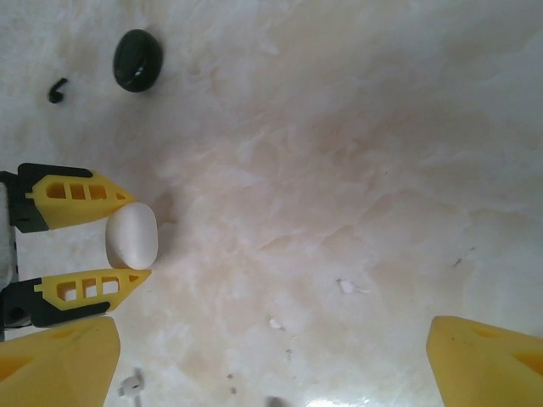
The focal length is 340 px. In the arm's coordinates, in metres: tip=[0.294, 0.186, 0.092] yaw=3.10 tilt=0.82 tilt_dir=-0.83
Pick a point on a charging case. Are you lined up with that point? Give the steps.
Charging case: pixel (131, 236)
Where the gripper would land if it went straight down: (376, 293)
Error right in the picture ~ -0.138 m
Error up in the picture ~ 0.028 m
Picture right, in the arm's axes = (cos(yaw), sin(yaw)) = (cos(3.10), sin(3.10)) = (-0.999, 0.042)
Picture up, in the arm's axes = (-sin(yaw), cos(yaw)) = (-0.042, -0.999)
Move = error right * picture right + error up * picture up = -0.138 * (-0.999, 0.042) + 0.028 * (-0.042, -0.999) = (0.137, -0.034) m
Goal = tip + move = (0.294, 0.186) + (0.137, -0.034) = (0.431, 0.152) m
Length of the move = sqrt(0.137**2 + (-0.034)**2) = 0.141 m
Lined up (within 0.02 m)? 0.141 >= 0.02, so no
